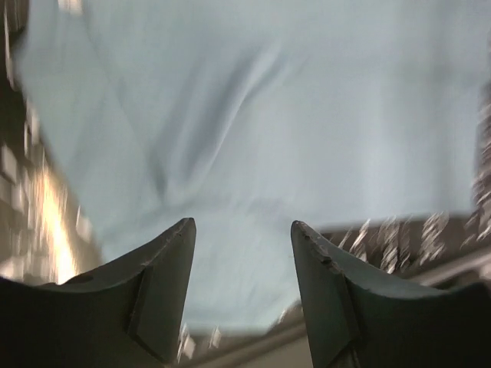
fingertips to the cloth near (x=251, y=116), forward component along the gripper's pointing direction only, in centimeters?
21.5 cm.
